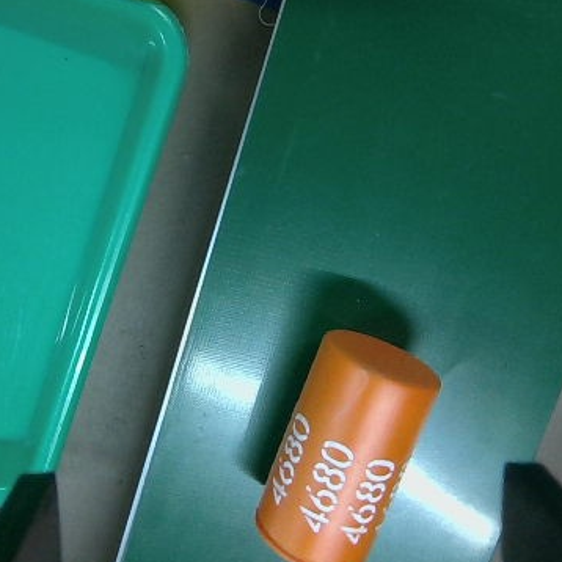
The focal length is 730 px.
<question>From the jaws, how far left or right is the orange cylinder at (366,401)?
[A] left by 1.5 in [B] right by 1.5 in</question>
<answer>B</answer>
